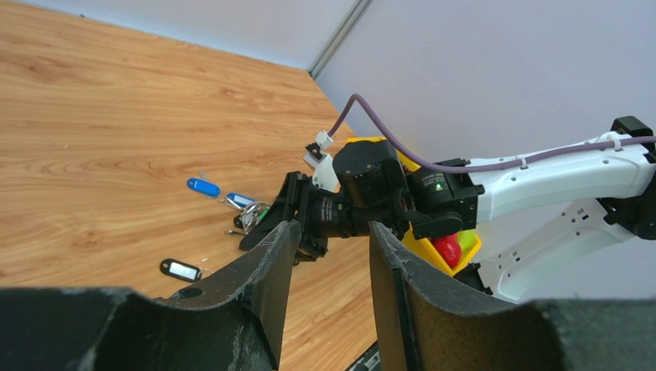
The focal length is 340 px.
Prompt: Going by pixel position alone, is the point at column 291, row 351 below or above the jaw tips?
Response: below

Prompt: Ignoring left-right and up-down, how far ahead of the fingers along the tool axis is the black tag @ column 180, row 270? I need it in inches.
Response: 3.5 inches

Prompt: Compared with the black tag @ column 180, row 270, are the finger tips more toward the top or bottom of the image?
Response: top

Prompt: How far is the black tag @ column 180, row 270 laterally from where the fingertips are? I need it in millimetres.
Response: 180 millimetres to the left

